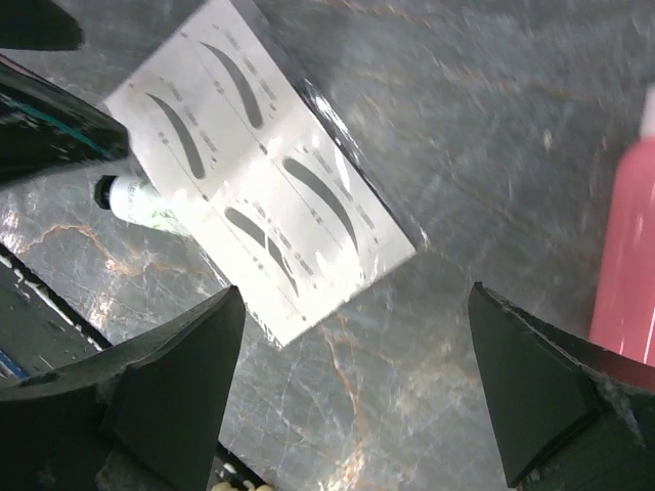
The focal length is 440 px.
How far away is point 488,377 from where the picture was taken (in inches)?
4.84

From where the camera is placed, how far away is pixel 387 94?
0.187 meters

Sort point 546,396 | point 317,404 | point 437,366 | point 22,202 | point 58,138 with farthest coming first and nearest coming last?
point 22,202, point 317,404, point 437,366, point 58,138, point 546,396

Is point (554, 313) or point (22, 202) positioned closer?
point (554, 313)

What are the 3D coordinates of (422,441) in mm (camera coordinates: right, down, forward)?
(45, 93, 207)

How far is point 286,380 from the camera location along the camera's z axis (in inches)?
9.03

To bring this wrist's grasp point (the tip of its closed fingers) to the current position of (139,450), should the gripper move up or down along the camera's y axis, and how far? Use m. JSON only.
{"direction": "down", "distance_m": 0.019}

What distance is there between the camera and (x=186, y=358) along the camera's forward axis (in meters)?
0.101

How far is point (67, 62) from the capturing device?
248mm

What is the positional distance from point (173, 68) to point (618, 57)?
19.4 centimetres

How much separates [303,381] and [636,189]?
0.551 feet

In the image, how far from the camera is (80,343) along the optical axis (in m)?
0.278

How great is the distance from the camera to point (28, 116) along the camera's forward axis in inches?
5.58

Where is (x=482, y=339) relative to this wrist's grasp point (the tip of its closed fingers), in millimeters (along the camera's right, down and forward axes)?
(37, 11, -20)

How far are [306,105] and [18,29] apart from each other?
0.127m

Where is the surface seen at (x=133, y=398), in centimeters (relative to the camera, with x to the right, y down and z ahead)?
(-3.3, 2.7, 7.9)

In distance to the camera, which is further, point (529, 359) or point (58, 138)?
point (58, 138)

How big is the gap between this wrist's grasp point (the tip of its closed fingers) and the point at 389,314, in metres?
0.059

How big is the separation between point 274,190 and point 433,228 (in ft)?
0.245

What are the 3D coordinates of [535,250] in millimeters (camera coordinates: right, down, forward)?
(85, 2, 175)

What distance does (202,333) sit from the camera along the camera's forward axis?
0.110 meters

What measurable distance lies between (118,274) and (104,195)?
0.053 meters

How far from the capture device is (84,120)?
0.152m

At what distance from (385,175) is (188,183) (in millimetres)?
93

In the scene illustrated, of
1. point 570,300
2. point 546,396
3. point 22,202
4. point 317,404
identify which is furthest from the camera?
point 22,202

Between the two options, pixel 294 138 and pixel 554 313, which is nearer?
pixel 554 313

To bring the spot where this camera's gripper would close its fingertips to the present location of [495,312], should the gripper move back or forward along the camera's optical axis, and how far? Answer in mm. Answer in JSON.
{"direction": "back", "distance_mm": 33}
